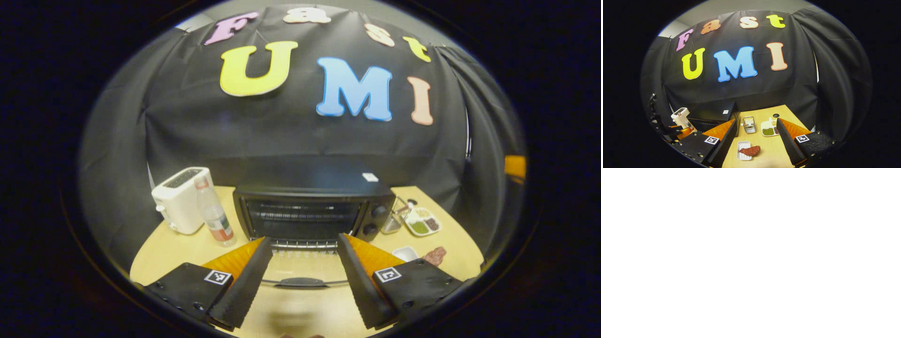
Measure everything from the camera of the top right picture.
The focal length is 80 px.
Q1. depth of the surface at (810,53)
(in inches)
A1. 22.0 inches

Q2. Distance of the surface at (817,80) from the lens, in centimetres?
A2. 59.2 centimetres

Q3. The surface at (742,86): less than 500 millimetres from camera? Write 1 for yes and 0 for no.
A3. 0

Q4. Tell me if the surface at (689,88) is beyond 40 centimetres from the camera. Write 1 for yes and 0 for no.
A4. 1

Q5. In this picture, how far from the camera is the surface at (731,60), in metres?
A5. 0.630 metres

